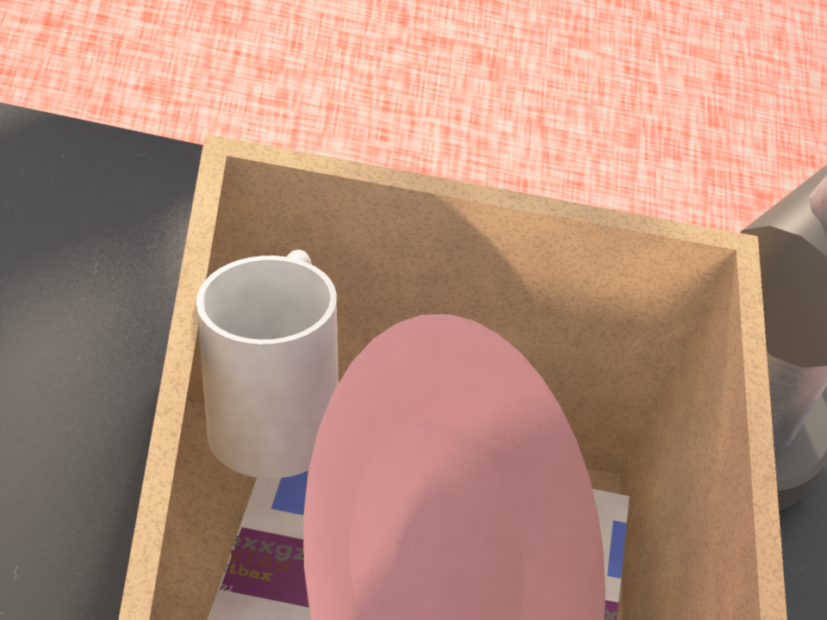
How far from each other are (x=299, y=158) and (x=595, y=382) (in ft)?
0.779

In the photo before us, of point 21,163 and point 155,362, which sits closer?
point 155,362

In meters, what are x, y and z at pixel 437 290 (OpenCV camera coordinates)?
(0.013, -0.011, 1.066)

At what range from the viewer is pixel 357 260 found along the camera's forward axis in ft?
3.446

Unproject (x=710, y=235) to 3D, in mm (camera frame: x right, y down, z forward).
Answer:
(159, -40, 1028)

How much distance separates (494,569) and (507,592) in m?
0.015

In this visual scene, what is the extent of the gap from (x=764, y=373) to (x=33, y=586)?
16.36 inches

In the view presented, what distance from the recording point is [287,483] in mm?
1086

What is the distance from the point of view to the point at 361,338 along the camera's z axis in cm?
110.3

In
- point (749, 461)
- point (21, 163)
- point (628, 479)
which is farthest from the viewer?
point (21, 163)

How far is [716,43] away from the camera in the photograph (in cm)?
242.6

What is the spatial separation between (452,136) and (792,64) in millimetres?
492

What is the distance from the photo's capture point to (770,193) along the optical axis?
2.277 metres

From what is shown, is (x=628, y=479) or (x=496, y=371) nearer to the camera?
(x=496, y=371)

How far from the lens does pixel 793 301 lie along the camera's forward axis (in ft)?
3.478

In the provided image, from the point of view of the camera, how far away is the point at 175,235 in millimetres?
1241

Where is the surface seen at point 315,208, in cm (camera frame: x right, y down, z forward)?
(-5.2, -5.4, 102.0)

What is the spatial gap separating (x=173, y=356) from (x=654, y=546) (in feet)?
1.067

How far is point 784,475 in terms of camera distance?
117.5 cm

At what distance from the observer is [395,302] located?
1076 millimetres

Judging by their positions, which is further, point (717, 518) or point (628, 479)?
point (628, 479)

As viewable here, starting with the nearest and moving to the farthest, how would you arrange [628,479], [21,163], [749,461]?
[749,461] → [628,479] → [21,163]

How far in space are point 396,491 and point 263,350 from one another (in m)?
0.091
